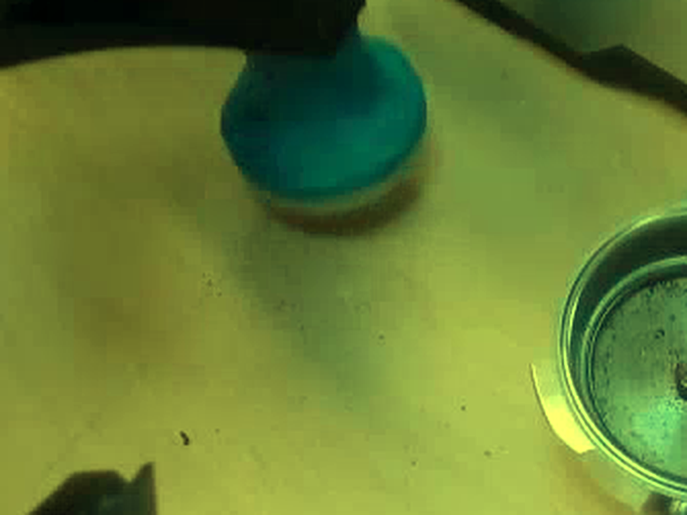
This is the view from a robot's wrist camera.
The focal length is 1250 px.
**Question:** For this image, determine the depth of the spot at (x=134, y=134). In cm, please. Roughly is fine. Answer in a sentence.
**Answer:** From the look of it, the spot at (x=134, y=134) is 35 cm from the camera.

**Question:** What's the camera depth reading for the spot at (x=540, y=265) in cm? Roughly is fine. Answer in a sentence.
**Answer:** The depth of the spot at (x=540, y=265) is 32 cm.

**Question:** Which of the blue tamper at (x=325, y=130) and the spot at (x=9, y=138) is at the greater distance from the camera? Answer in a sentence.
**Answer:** In this photo, of the blue tamper at (x=325, y=130) and the spot at (x=9, y=138), the more distant one is the spot at (x=9, y=138).

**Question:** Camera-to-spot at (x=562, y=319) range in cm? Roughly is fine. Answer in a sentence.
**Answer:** The distance from the camera to the spot at (x=562, y=319) is 24 cm.

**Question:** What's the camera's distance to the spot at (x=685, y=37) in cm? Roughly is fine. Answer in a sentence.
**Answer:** The distance from the camera to the spot at (x=685, y=37) is 30 cm.

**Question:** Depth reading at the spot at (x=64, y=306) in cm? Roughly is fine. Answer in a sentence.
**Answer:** Along the camera's viewing axis, the spot at (x=64, y=306) is 32 cm out.

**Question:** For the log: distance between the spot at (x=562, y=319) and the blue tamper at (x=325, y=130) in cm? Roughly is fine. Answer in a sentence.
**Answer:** The real-world distance between the spot at (x=562, y=319) and the blue tamper at (x=325, y=130) is approximately 9 cm.

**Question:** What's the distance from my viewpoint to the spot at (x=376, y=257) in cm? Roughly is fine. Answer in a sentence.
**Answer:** The estimated depth of the spot at (x=376, y=257) from the camera is 32 cm.

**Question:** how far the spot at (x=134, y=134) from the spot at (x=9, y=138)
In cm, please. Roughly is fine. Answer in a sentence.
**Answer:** A straight line from the spot at (x=134, y=134) to the spot at (x=9, y=138) would be 3 cm long.

